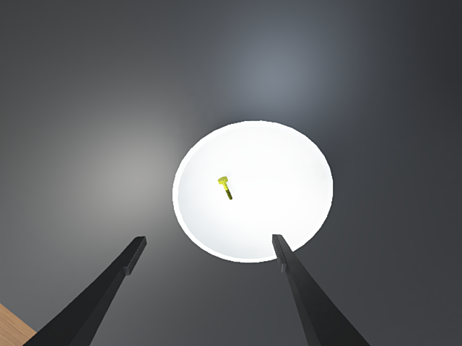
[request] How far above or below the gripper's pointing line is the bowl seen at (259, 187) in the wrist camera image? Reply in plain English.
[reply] About 1.1 centimeters up.
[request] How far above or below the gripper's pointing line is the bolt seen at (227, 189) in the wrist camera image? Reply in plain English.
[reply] About 1.2 centimeters up.
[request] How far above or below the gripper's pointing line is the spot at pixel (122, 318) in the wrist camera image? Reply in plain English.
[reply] About 14.0 centimeters down.
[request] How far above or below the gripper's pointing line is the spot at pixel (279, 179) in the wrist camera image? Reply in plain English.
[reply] About 1.8 centimeters up.
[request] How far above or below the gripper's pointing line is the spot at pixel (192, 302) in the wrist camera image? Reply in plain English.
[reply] About 11.6 centimeters down.
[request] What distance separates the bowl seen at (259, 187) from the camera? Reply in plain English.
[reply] The depth is 14.1 centimeters.
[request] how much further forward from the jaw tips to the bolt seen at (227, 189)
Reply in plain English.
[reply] Close to 3.5 centimeters.
